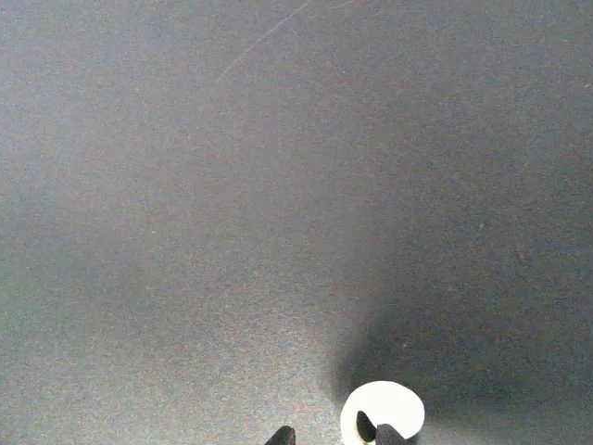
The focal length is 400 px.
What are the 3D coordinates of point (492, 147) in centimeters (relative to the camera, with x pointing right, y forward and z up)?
(5.7, 11.3, 2.2)

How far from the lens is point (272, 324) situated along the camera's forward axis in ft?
0.444

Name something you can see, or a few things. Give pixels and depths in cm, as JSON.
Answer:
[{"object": "curled white earbud", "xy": [391, 404], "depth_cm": 11.4}]

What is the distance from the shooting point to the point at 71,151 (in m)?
0.180

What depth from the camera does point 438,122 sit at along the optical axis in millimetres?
119

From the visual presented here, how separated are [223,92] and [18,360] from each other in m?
0.146

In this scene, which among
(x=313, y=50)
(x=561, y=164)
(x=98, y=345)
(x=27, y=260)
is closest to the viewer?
(x=561, y=164)

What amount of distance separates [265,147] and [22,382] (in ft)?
0.483

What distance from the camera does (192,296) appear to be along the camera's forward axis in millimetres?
149

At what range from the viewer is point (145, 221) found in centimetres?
16.1

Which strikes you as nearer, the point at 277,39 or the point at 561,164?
the point at 561,164

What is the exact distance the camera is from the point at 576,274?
0.101 meters

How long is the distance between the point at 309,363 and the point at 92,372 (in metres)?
0.094

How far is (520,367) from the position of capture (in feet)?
0.344

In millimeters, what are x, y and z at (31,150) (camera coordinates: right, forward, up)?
(-120, 191, 33)

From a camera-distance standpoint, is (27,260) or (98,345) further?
(27,260)

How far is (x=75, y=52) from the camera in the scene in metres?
0.186

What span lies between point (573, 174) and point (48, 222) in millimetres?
200
